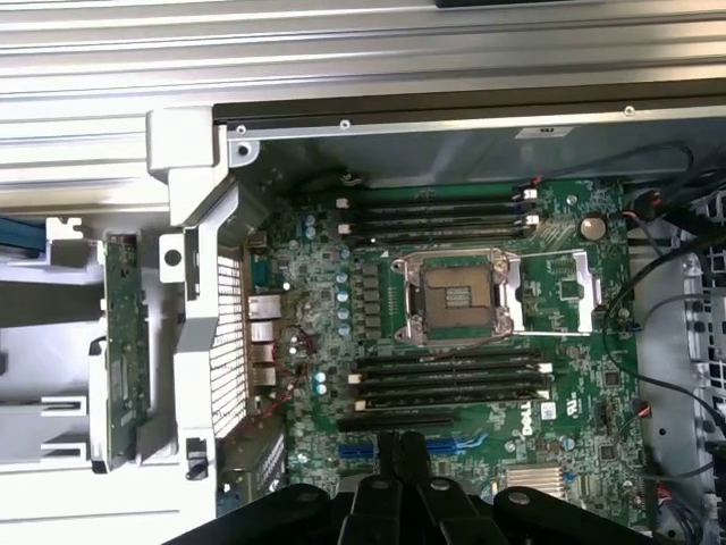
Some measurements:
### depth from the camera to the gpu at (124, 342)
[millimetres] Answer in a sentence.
From where the picture was taken, the gpu at (124, 342) is about 315 millimeters away.

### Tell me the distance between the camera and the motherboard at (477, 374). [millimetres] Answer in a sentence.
Looking through the camera, the motherboard at (477, 374) is about 353 millimeters away.

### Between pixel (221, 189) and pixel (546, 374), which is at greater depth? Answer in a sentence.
Measured from the camera, the farther of pixel (221, 189) and pixel (546, 374) is pixel (546, 374).

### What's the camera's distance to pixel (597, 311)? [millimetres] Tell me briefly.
Looking through the camera, pixel (597, 311) is about 355 millimeters away.

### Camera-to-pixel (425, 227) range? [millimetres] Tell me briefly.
Pixel (425, 227) sits 360 millimeters from the camera.

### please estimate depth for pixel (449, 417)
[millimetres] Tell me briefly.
Looking through the camera, pixel (449, 417) is about 353 millimeters away.

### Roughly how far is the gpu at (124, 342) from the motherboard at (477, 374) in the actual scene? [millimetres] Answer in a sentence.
The straight-line distance between the gpu at (124, 342) and the motherboard at (477, 374) is 265 millimeters.

